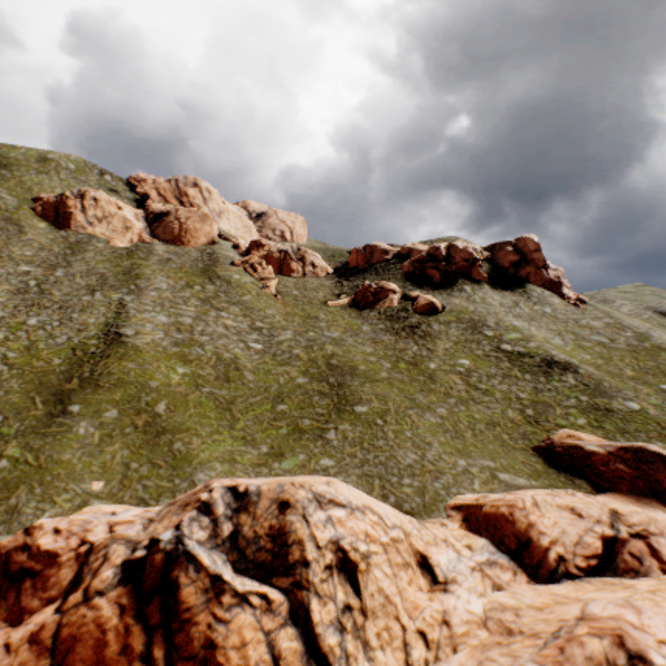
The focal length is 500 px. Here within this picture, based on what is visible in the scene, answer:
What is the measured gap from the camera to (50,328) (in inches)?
1826

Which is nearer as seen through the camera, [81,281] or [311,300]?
[81,281]

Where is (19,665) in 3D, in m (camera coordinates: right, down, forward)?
(-10.37, 10.94, 17.46)

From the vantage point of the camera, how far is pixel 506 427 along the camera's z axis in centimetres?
3974

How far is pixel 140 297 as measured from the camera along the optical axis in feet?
176

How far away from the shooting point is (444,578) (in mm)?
23555

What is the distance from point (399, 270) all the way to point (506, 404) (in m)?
29.9

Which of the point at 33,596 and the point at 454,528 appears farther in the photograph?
the point at 454,528

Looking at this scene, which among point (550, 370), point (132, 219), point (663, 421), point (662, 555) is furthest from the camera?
point (132, 219)

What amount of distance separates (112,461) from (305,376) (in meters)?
17.8

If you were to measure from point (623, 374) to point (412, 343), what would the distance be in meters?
20.5

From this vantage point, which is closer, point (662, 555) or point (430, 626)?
point (430, 626)

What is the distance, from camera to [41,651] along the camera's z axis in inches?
694

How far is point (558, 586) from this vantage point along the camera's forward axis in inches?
939

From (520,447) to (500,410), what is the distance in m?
5.10

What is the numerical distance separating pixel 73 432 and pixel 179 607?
20.2 meters

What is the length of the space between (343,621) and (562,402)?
103ft

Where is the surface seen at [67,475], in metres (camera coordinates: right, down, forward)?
(-15.71, 8.37, 30.41)

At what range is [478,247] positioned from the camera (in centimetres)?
6927

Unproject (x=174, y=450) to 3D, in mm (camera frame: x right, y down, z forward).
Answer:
(-10306, 7610, 33271)

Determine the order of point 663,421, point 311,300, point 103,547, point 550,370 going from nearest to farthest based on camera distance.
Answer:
point 103,547 < point 663,421 < point 550,370 < point 311,300

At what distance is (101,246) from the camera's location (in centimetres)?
6486

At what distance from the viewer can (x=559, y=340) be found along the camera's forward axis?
54795mm
